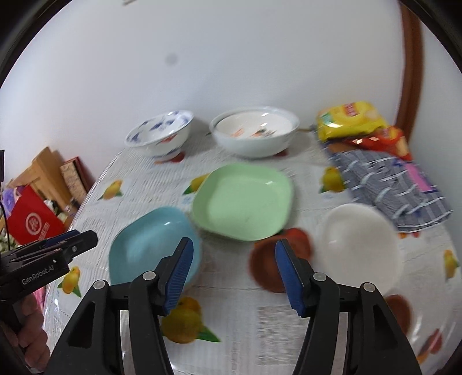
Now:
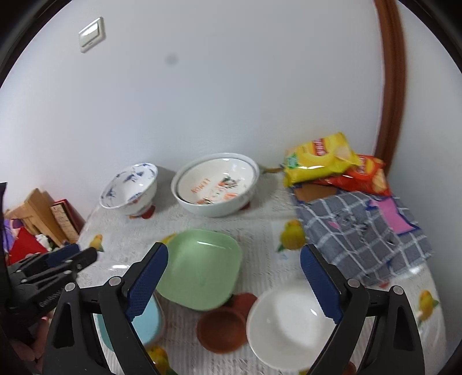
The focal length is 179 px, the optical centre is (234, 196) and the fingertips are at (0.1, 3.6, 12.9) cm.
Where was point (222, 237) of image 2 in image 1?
[267, 171]
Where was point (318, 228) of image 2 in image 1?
[358, 169]
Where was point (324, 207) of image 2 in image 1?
[359, 157]
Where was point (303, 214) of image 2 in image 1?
[341, 161]
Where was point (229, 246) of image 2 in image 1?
[275, 180]
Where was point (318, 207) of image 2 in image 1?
[355, 156]
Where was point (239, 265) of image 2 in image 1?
[289, 199]
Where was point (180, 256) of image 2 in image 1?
[219, 192]
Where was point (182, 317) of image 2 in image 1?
[224, 257]
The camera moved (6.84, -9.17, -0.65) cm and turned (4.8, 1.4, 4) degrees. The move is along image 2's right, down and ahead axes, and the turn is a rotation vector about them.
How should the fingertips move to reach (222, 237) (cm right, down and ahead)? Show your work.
In image 1: (267, 171)
Lens distortion: small
Corrected for the turn = (267, 171) rotated by (-4.8, -1.4, -4) degrees = (261, 184)
Shift in y = 184 − 237 = -53 px
Pixels from centre = 184 − 196 = -12 px
Depth = (focal length × move down − pixels from centre × move ahead) ÷ shift = (179 × (-9.17) − (-12) × (-0.65)) ÷ (-53) = (-1641.43 − 7.8) ÷ (-53) = -1649.23 ÷ (-53) = 31.1 cm
Right of the camera = (x − centre x) × depth ÷ focal length = (222 − 234) × 31.1 ÷ 179 = -2.1 cm
Down from the camera = (y − centre y) × depth ÷ focal length = (237 − 196) × 31.1 ÷ 179 = 7.1 cm
From the fingertips = (right, down, depth) − fingertips = (-2.1, 7.1, 31.1) − (0.1, 3.6, 12.9) = (-2.2, 3.5, 18.2) cm
If I closed now, would that point be between the fingertips? no
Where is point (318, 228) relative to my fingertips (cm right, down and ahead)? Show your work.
In image 1: (358, 169)
Lens distortion: too large to triangulate
Estimated depth ≈ 26.3 cm
Right of the camera ≈ 13.5 cm
Down from the camera ≈ 5.1 cm
From the fingertips = (right, down, depth) − fingertips = (13.5, 5.1, 26.3) − (0.1, 3.6, 12.9) = (13.4, 1.5, 13.4) cm
If I closed now, would that point be between the fingertips? no
